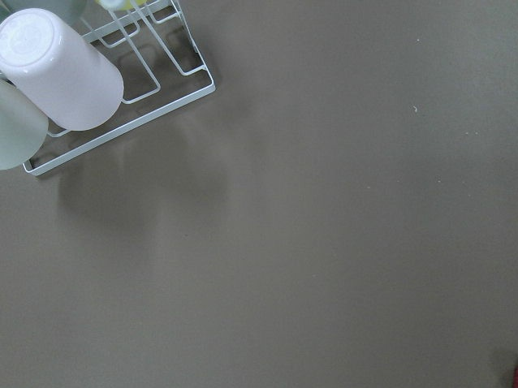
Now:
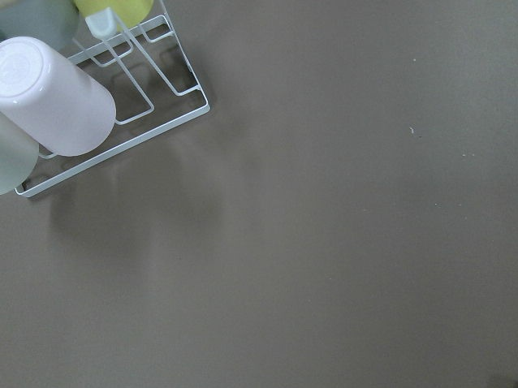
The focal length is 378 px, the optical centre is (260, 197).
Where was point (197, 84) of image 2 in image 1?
[203, 63]
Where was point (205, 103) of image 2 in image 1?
[211, 83]
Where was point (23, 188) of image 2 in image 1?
[32, 166]
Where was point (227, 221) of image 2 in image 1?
[233, 198]
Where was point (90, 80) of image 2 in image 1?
[99, 55]
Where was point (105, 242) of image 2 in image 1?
[112, 219]
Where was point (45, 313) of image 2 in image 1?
[53, 289]
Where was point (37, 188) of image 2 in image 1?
[45, 166]
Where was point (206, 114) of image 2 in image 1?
[212, 93]
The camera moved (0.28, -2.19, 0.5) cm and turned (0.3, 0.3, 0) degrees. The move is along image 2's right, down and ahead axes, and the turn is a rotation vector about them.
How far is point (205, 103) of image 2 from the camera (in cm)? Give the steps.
Same point in image 1: (211, 83)
Lens distortion: small
Without the rotation = (211, 83) rotated by (-0.3, -0.3, 0) degrees = (209, 85)
Shift in y = 85 - 103 = -18 px
Pixels from centre = 85 - 197 = -112 px
Depth = (focal length * move down - pixels from centre * move ahead) / shift = (378 * (-2.19) - (-112) * 0.5) / (-18) = (-827.82 - (-56)) / (-18) = -771.82 / (-18) = 42.9 cm
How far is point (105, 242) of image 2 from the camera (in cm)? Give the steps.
Same point in image 1: (112, 219)
Lens distortion: small
Without the rotation = (112, 219) rotated by (-0.3, -0.3, 0) degrees = (110, 221)
Shift in y = 221 - 242 = -21 px
Pixels from centre = 221 - 197 = 24 px
Depth = (focal length * move down - pixels from centre * move ahead) / shift = (378 * (-2.19) - 24 * 0.5) / (-21) = (-827.82 - 12) / (-21) = -839.82 / (-21) = 40.0 cm
